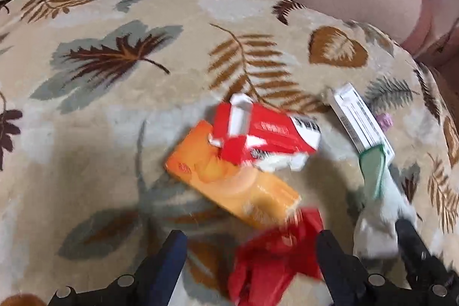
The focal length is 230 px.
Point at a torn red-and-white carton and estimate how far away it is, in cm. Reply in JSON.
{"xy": [262, 137], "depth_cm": 16.9}
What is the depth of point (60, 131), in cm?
14.6
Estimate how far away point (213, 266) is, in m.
0.16
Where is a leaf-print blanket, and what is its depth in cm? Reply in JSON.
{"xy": [77, 84], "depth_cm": 16.4}
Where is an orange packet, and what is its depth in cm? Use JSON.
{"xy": [260, 198], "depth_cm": 17.1}
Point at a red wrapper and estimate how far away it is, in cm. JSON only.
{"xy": [266, 265], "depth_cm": 13.7}
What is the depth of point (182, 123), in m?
0.18
